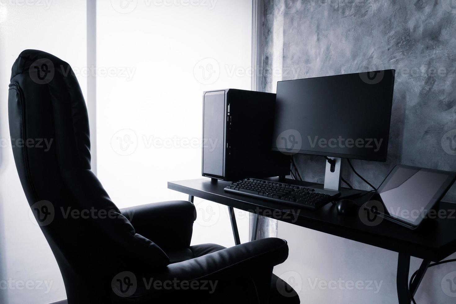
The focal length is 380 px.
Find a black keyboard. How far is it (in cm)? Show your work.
Position in the image: (284, 193)
Edge pixels: (225, 187), (338, 196)
Size in the image = √((338 - 225)² + (196 - 187)²) = 113 px
Physical size ≈ 39.0 cm
Depth = focal length · physical size / size in the image = 380 · 39.0 / 113 = 131.2 cm
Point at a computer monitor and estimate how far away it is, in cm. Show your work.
Position in the image: (335, 116)
Edge pixels: (275, 122), (391, 109)
Size in the image = √((391 - 275)² + (122 - 109)²) = 117 px
Physical size ≈ 44.3 cm
Depth = focal length · physical size / size in the image = 380 · 44.3 / 117 = 143.9 cm
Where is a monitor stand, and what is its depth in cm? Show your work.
Position in the image: (336, 178)
Edge pixels: (328, 157), (345, 197)
Size in the image = √((345 - 328)² + (197 - 157)²) = 43 px
Physical size ≈ 16.8 cm
Depth = focal length · physical size / size in the image = 380 · 16.8 / 43 = 148.5 cm
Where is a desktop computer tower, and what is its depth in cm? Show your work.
Position in the image: (240, 136)
Edge pixels: (225, 90), (253, 176)
Size in the image = √((253 - 225)² + (176 - 90)²) = 90 px
Physical size ≈ 39.1 cm
Depth = focal length · physical size / size in the image = 380 · 39.1 / 90 = 165.1 cm
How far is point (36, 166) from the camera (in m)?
0.862
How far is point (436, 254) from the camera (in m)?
0.925
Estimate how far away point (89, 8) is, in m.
1.669
